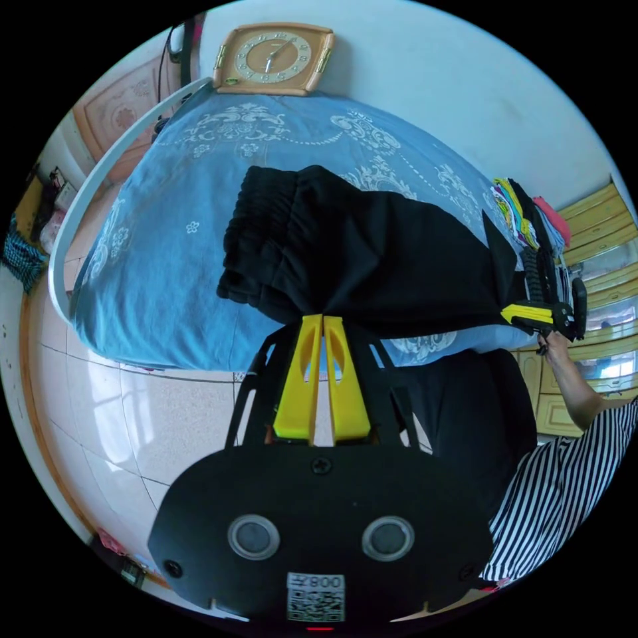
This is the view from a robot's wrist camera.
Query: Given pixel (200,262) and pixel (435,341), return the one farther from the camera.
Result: Pixel (435,341)
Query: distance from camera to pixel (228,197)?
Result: Approximately 10.9 inches
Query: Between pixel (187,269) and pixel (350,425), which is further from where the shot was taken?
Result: Pixel (187,269)
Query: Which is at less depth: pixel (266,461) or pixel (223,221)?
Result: Pixel (266,461)
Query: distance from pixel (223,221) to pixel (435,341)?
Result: Approximately 18.1 inches
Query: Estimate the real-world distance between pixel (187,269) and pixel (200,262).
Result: Approximately 0.9 inches
